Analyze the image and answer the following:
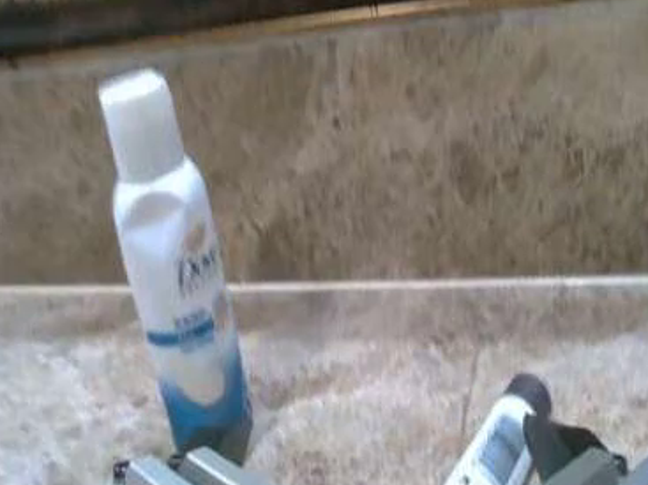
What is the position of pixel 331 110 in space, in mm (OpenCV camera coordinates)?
(5, -59, 342)

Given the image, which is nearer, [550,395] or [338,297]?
[550,395]

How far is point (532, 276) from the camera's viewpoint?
0.342 m

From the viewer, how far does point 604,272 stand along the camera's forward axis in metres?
0.330

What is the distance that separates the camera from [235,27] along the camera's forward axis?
34.1 cm

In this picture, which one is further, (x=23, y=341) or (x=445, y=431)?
(x=23, y=341)

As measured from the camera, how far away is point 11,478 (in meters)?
0.297

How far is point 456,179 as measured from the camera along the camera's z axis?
335 millimetres

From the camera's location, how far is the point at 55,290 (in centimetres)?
43.7

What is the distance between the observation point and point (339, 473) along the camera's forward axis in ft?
0.858

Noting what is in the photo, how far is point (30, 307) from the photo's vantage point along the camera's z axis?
42.6 cm

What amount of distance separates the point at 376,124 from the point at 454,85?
0.158 feet

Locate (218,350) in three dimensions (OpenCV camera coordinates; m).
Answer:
(-0.046, 0.035, 0.256)

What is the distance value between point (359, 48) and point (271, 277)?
13.1 centimetres

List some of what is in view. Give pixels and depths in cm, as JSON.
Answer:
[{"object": "small white tube", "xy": [495, 447], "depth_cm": 22.8}, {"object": "small upright bottle", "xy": [179, 286], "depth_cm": 23.9}]

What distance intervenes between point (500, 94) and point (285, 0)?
0.127 m

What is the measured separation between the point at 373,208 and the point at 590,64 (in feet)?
0.449
